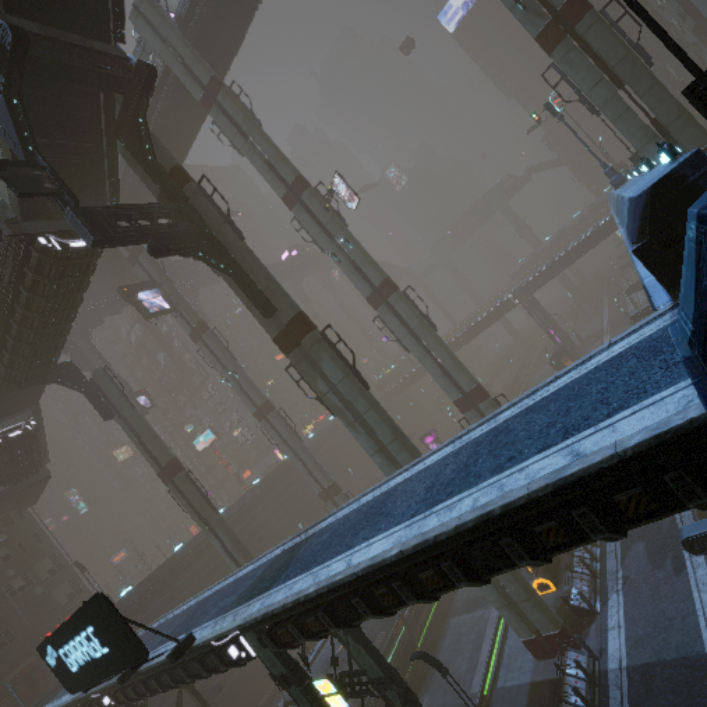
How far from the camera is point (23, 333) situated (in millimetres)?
22813

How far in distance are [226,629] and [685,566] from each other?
1949 cm

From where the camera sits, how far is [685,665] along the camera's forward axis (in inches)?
611

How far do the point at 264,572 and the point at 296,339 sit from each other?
1024 centimetres

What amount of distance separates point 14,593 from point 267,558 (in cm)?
3635

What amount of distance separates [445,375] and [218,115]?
23594mm

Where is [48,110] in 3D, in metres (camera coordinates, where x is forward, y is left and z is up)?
(18.45, 12.60, 9.89)

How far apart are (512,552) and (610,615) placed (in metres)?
17.0

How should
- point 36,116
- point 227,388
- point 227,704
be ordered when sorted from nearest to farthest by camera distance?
point 36,116, point 227,704, point 227,388

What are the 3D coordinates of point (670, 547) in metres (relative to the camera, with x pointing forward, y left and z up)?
(20.80, -14.55, -9.03)

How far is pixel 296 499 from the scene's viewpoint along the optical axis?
4976 centimetres

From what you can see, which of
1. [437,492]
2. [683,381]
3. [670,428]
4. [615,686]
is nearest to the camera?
[670,428]

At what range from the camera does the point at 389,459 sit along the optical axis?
20.4m

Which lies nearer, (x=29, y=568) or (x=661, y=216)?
(x=661, y=216)

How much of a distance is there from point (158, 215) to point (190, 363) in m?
53.7

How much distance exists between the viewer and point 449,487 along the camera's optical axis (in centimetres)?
860

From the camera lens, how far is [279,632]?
11.4 metres

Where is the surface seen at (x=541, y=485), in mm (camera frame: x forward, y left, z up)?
(5989, -2498, -1792)

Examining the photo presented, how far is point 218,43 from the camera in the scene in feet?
113

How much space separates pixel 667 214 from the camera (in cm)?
947

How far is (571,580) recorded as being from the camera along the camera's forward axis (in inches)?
866

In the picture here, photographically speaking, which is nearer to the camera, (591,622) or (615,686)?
(615,686)

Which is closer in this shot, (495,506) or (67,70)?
(495,506)
